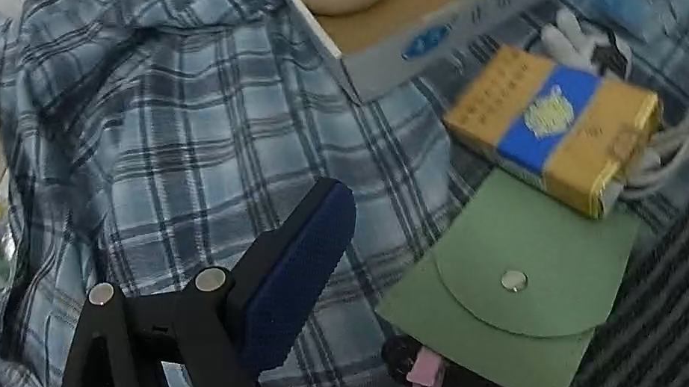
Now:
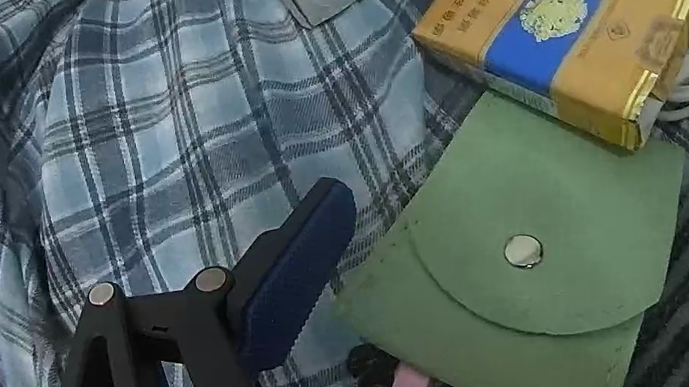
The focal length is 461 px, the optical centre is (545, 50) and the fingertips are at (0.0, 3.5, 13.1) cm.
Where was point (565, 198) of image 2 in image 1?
[547, 247]
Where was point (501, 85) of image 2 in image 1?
[508, 165]
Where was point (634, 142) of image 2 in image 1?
[598, 213]
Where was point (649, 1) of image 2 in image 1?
[619, 111]
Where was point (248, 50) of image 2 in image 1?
[309, 117]
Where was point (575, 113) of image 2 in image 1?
[559, 189]
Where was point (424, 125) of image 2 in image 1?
[448, 188]
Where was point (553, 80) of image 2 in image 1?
[544, 165]
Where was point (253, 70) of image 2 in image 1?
[314, 134]
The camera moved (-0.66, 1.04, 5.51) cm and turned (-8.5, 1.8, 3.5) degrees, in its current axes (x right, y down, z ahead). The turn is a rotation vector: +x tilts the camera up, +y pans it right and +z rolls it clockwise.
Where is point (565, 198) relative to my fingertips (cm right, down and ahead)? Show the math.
In image 1: (547, 247)
Lens distortion: too large to triangulate
Depth ≈ 11.8 cm
Right of the camera ≈ 0.5 cm
Down from the camera ≈ 4.0 cm
Offset = (right, down, depth) - fingertips = (0.5, 4.0, 11.8) - (0.0, 3.5, 13.1) = (0.5, 0.5, -1.3) cm
Would the fingertips close on that exact spot? yes
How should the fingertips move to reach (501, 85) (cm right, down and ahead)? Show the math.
In image 1: (508, 165)
Lens distortion: too large to triangulate
Depth ≈ 14.3 cm
Right of the camera = (x - centre x) * depth / focal length = (501 - 545) * 14.3 / 461 = -1.4 cm
Down from the camera = (y - centre y) * depth / focal length = (85 - 50) * 14.3 / 461 = 1.1 cm
Offset = (right, down, depth) - fingertips = (-1.4, 1.1, 14.3) - (0.0, 3.5, 13.1) = (-1.4, -2.4, 1.2) cm
Would the fingertips close on that exact spot? no
